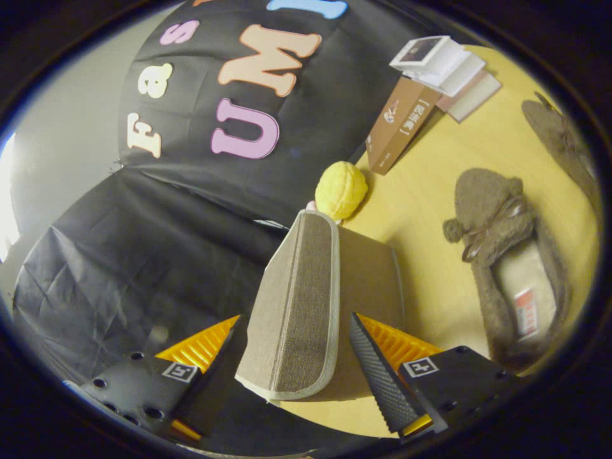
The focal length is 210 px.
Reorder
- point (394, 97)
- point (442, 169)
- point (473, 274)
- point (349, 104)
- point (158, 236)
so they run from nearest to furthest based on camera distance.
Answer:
point (473, 274)
point (442, 169)
point (394, 97)
point (349, 104)
point (158, 236)

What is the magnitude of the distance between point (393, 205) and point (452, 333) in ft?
0.96

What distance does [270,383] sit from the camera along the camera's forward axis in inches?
4.46

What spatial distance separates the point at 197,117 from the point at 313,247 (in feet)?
3.01

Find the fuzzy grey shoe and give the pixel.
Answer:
(509, 268)

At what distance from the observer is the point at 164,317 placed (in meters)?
0.55

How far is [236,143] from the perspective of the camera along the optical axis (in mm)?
832

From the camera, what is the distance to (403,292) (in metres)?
0.27

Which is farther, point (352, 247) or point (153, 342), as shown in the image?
point (153, 342)

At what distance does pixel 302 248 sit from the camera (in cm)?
22.5

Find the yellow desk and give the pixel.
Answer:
[435,191]

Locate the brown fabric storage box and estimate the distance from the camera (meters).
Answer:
(371, 280), 0.249 meters

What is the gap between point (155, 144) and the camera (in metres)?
0.82

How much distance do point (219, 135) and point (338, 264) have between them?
88.9 cm

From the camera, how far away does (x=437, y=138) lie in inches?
12.08

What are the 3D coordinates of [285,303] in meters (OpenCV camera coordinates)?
(-0.017, 0.075, 0.173)

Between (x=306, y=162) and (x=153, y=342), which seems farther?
(x=306, y=162)

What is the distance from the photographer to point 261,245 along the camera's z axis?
98.2 cm

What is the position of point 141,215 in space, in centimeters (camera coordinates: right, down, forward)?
(-79.4, -9.1, 78.7)

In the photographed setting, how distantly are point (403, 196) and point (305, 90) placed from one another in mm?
608
